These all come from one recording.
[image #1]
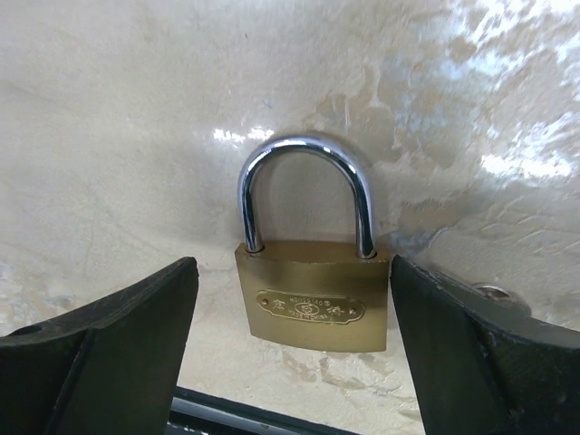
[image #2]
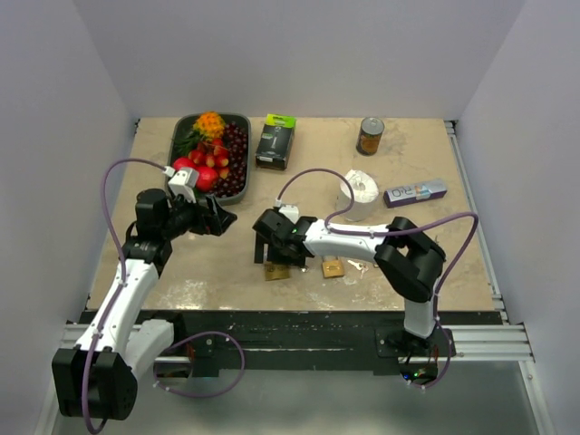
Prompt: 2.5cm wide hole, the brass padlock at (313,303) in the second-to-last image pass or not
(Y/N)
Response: N

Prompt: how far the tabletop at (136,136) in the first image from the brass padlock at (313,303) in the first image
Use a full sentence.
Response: In the real scene, the tabletop at (136,136) in the first image and the brass padlock at (313,303) in the first image are separated by 10.7cm, point to point.

